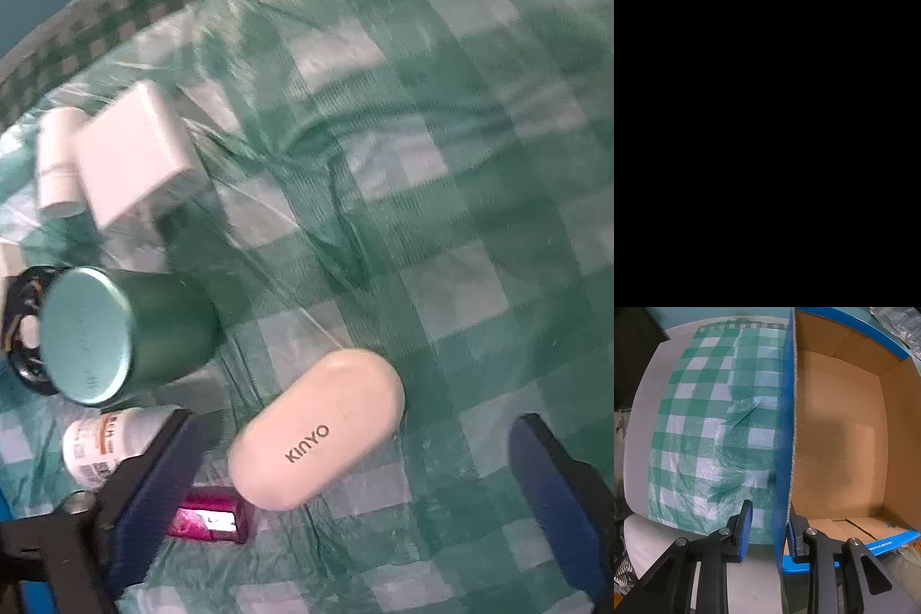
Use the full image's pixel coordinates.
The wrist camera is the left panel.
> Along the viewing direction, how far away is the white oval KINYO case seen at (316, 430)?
around 14.0 centimetres
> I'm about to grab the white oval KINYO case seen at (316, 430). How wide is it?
around 3.6 centimetres
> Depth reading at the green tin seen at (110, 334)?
around 10.8 centimetres
